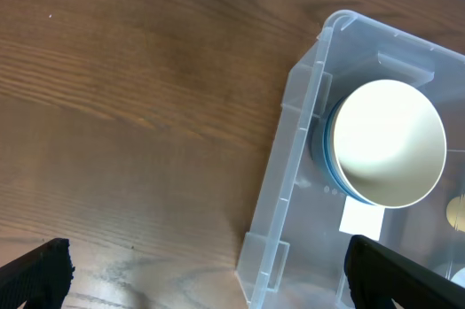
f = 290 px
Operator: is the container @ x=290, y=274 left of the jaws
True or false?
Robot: false
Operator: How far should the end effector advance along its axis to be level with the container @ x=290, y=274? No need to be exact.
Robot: around 25cm
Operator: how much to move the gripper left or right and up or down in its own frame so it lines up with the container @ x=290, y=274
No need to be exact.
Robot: right by 14cm / down by 30cm
